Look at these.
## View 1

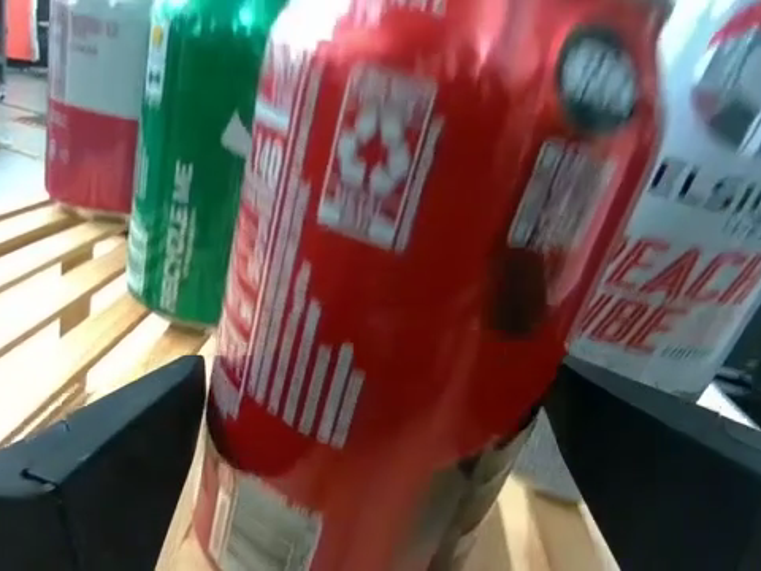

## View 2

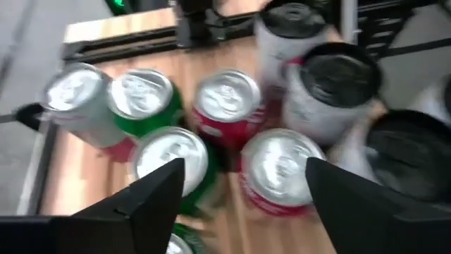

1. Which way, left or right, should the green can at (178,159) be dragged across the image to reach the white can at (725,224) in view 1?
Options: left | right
right
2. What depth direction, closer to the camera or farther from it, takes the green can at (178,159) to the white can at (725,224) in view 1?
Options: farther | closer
closer
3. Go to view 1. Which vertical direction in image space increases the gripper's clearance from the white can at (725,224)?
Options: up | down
down
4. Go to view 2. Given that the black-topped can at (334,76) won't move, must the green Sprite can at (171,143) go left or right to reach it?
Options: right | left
right
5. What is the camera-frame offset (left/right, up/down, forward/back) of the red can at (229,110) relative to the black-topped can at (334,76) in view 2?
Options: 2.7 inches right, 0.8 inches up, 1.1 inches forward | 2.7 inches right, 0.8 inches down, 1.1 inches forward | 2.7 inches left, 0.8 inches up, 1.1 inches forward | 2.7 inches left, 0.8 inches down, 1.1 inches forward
2.7 inches left, 0.8 inches down, 1.1 inches forward
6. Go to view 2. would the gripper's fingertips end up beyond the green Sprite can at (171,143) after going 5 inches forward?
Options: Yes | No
Yes
